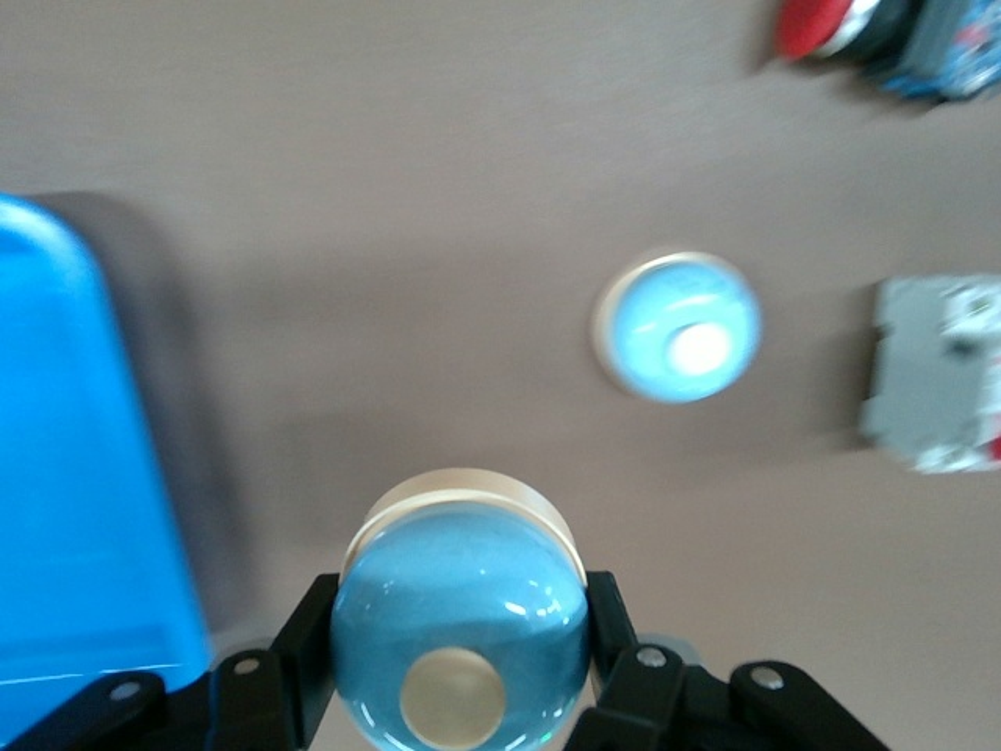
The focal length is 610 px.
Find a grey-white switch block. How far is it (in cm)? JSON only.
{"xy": [939, 371], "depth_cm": 23.7}
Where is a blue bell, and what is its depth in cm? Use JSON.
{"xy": [454, 618], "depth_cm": 11.6}
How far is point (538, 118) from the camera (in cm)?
24.3
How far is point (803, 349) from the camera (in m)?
0.275
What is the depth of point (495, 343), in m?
0.271
